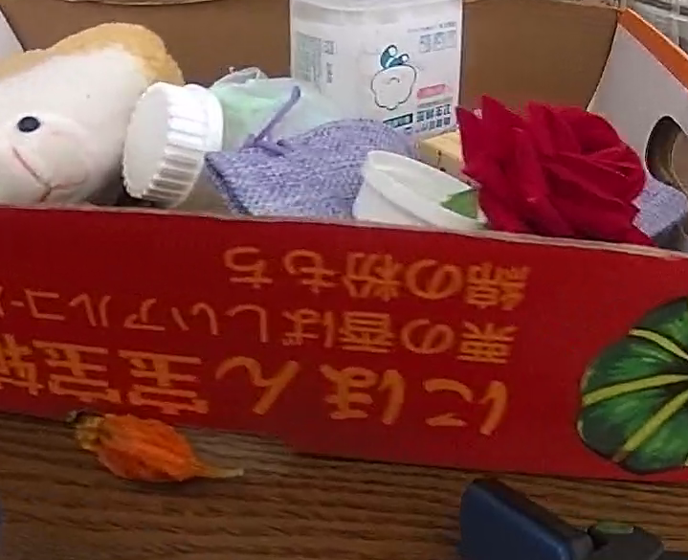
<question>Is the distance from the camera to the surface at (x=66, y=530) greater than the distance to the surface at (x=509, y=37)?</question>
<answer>nope</answer>
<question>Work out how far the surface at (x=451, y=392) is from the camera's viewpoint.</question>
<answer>0.154 meters</answer>
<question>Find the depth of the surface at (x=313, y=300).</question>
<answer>0.141 meters</answer>
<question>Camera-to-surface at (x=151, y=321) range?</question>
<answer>0.148 meters</answer>
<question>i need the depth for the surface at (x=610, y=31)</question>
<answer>0.315 meters</answer>
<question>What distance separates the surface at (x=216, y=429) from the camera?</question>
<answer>0.169 meters</answer>
